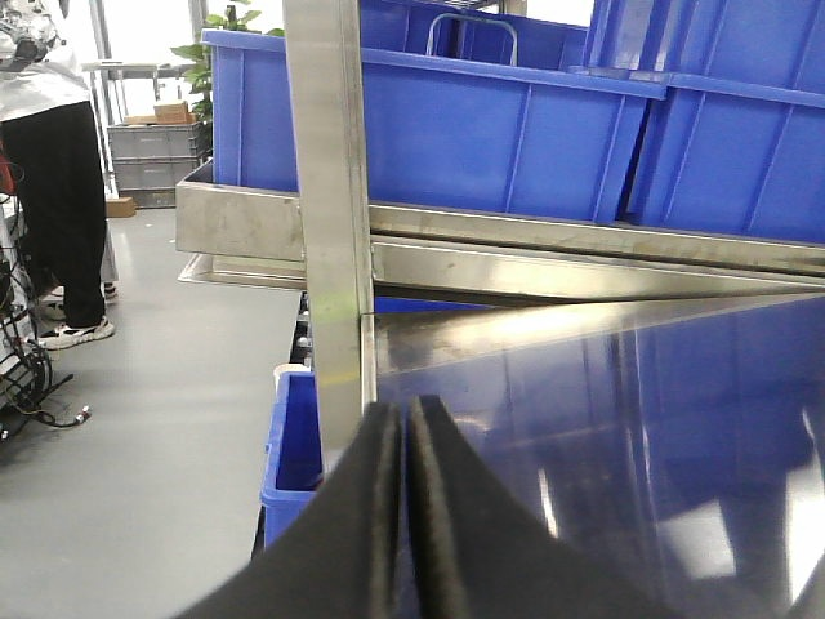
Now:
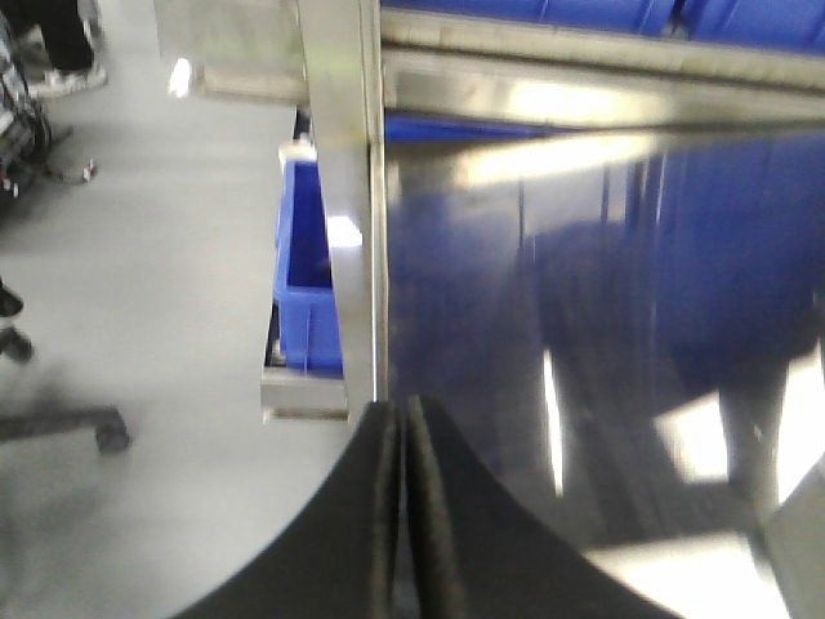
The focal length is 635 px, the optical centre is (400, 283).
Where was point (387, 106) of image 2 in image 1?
[376, 280]
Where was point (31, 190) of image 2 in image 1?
[21, 433]
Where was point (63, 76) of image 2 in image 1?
[73, 330]
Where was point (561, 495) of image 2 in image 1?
hidden
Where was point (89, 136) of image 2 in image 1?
[88, 382]
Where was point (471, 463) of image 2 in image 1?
on the gripper
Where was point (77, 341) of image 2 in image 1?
[41, 592]
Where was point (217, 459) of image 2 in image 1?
out of view
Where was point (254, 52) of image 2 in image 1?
[256, 243]
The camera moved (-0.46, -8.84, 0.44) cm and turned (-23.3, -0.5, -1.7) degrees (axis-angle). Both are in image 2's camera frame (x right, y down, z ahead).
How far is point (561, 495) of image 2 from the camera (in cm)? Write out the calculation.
In image 1: hidden, so can't triangulate
Depth ≈ 31.4 cm
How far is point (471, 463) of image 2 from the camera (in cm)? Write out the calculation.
In image 1: it moves with the camera, so can't triangulate
Depth ≈ 9.2 cm
